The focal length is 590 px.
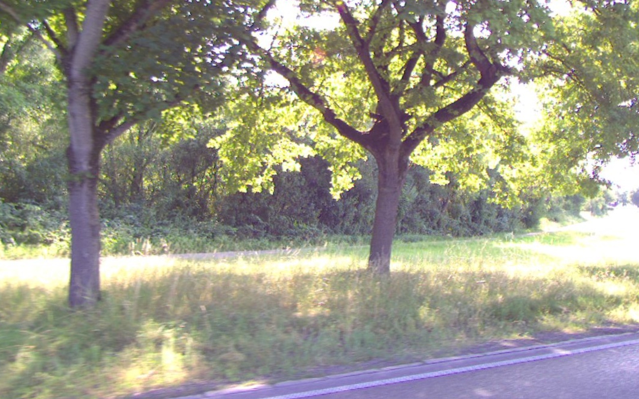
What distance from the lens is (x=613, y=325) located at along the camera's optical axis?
886 cm

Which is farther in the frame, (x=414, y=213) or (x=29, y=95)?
(x=414, y=213)

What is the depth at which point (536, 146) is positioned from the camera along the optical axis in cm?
2075

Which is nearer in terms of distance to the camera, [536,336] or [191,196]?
[536,336]

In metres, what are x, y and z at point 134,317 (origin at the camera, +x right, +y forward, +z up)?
(-2.43, 7.66, -1.49)

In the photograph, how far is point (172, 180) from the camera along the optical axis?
31.1 m

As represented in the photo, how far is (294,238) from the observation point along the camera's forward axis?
3055 cm

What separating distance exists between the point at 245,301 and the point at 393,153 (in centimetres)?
710

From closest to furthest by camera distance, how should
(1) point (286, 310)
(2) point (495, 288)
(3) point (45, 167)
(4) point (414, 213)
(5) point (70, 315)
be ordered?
(5) point (70, 315) < (1) point (286, 310) < (2) point (495, 288) < (3) point (45, 167) < (4) point (414, 213)

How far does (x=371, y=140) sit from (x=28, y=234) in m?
13.4

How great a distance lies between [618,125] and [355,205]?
23.1 metres

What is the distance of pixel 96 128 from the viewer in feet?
29.8

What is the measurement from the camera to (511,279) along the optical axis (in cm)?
1252

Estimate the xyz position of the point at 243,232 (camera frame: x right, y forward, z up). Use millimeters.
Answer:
(-3806, 29363, -1616)

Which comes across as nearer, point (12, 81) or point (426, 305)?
point (426, 305)

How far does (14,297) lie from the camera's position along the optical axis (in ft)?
26.4

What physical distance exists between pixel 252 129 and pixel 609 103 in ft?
33.8

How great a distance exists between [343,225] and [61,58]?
94.7ft

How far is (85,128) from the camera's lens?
838cm

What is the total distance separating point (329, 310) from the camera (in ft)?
28.4

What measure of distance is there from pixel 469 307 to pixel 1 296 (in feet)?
23.6

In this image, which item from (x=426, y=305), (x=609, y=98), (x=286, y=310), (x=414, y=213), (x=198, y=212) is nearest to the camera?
(x=286, y=310)

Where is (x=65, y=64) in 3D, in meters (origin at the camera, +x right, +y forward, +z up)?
(-3.38, 7.87, 1.72)
